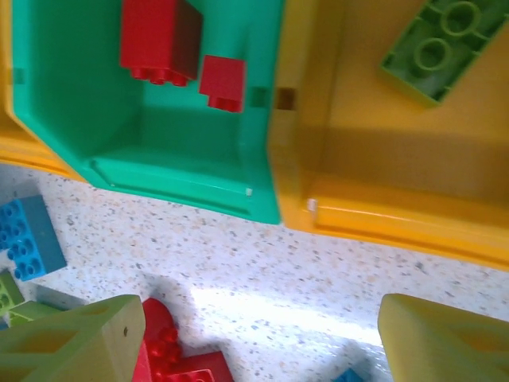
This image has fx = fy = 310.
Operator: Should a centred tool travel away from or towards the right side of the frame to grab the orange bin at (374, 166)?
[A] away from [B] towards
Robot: [B] towards
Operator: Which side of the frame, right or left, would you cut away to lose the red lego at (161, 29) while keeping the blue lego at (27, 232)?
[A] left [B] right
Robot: [B] right
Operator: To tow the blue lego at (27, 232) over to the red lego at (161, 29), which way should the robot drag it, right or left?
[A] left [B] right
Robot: [B] right
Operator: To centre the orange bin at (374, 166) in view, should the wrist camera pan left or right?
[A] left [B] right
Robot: [B] right
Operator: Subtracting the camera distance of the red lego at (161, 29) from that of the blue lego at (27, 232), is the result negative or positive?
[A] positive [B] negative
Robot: [A] positive
